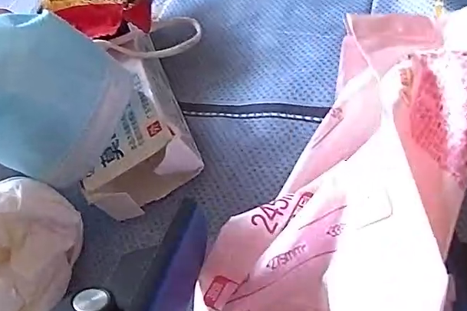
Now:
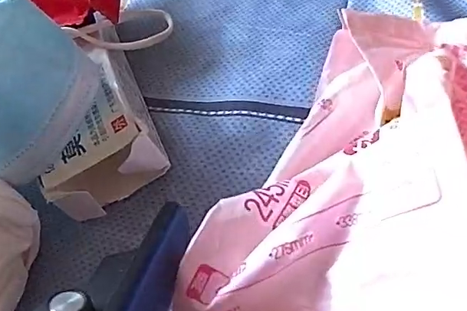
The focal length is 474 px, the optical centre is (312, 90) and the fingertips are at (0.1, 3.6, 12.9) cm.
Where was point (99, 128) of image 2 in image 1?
[135, 133]
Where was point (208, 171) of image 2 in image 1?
[239, 170]
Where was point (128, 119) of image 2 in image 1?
[162, 124]
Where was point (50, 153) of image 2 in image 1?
[90, 158]
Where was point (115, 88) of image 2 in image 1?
[149, 95]
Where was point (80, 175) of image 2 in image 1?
[118, 177]
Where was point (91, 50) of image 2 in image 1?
[125, 60]
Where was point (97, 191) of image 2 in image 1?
[136, 192]
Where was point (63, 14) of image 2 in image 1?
[97, 27]
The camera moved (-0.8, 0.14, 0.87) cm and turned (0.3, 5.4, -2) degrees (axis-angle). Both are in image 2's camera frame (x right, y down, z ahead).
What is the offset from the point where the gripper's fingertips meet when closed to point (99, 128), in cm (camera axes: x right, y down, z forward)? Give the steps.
Same point in image 1: (135, 133)
Lens distortion: too large to triangulate
Estimated depth ≈ 14.9 cm
Right of the camera ≈ -7.2 cm
Down from the camera ≈ 1.3 cm
Offset = (right, down, depth) - fingertips = (-7.2, 1.3, 14.9) - (0.1, 3.6, 12.9) = (-7.3, -2.3, 2.0) cm
Is that point where the fingertips would close? no
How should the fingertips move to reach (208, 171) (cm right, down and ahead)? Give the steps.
Same point in image 1: (239, 170)
Lens distortion: too large to triangulate
Estimated depth ≈ 16.7 cm
Right of the camera = (x - centre x) × depth / focal length = (208 - 312) × 16.7 / 474 = -3.7 cm
Down from the camera = (y - centre y) × depth / focal length = (171 - 90) × 16.7 / 474 = 2.9 cm
Offset = (right, down, depth) - fingertips = (-3.7, 2.9, 16.7) - (0.1, 3.6, 12.9) = (-3.8, -0.7, 3.8) cm
Is that point where the fingertips would close? no
